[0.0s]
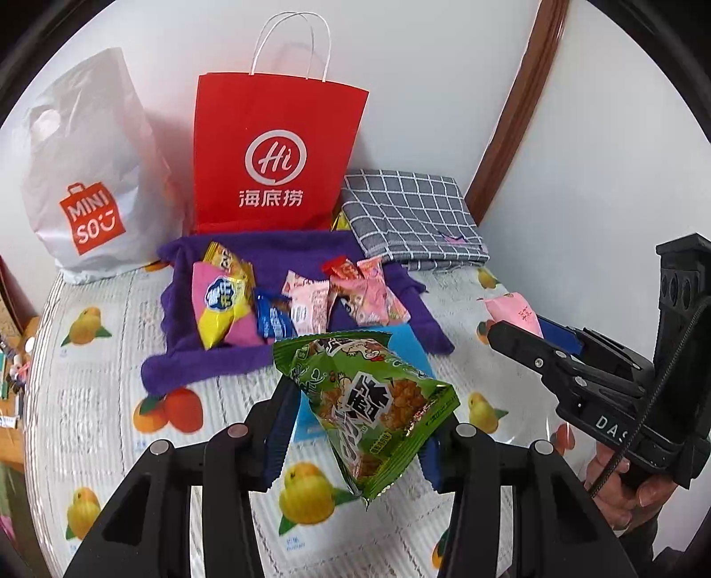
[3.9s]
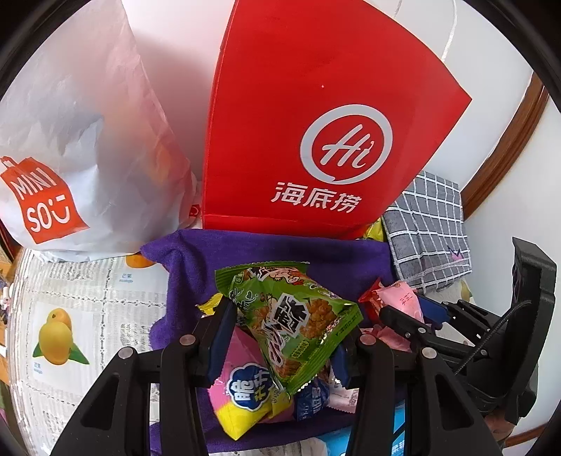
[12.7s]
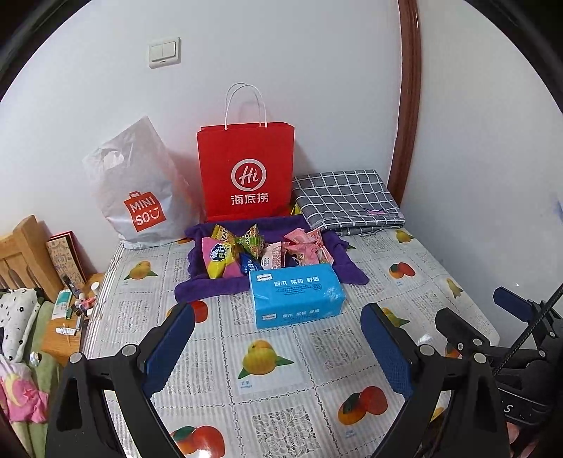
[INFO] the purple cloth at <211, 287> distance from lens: 15 in
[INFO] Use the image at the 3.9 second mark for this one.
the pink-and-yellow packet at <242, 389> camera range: 5 in
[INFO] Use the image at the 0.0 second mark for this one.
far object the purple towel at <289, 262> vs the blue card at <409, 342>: the purple towel
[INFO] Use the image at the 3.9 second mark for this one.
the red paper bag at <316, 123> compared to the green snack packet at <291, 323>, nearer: the green snack packet
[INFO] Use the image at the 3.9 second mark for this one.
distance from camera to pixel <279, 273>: 4 in
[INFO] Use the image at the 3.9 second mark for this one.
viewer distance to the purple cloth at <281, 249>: 10 in
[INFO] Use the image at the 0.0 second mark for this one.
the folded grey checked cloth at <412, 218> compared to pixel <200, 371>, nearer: pixel <200, 371>
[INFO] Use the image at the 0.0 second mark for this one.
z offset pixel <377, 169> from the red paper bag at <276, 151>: 9 in
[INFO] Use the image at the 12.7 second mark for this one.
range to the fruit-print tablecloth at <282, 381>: 11 in
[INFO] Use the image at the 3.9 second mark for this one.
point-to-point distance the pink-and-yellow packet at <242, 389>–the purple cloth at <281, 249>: 6 in
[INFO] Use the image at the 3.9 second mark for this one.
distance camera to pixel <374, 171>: 7 in
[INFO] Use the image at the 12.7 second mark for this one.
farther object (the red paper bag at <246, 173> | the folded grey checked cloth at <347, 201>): the folded grey checked cloth
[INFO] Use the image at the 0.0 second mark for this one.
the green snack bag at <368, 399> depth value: 3 in
